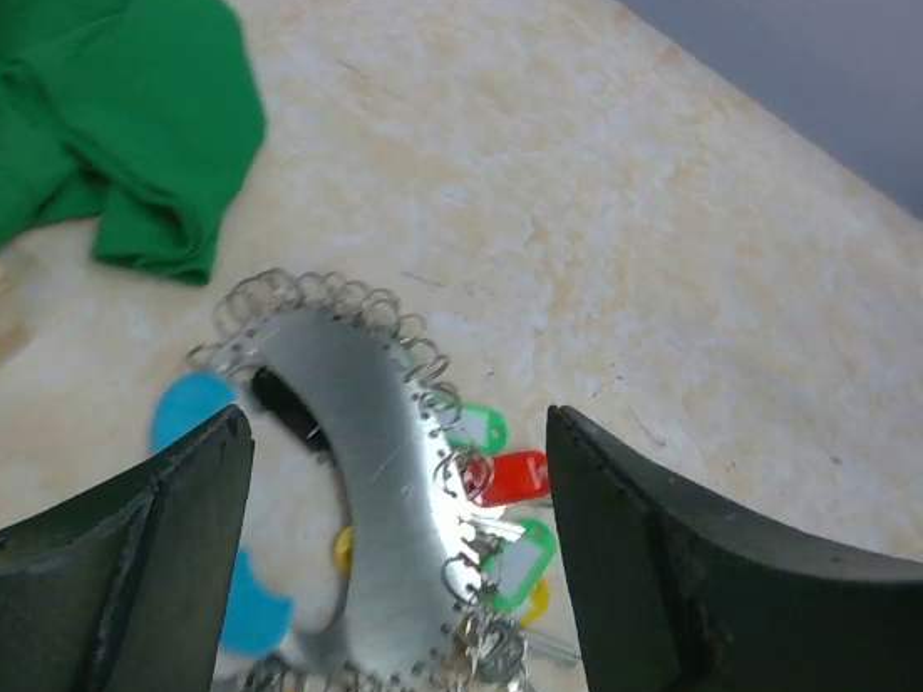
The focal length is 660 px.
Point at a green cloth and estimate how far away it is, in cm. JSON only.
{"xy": [49, 77], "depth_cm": 30.2}
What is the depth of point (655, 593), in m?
0.084
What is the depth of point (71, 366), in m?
0.273
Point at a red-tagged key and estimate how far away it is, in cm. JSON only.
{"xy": [518, 480], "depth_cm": 30.2}
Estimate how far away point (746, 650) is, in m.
0.062
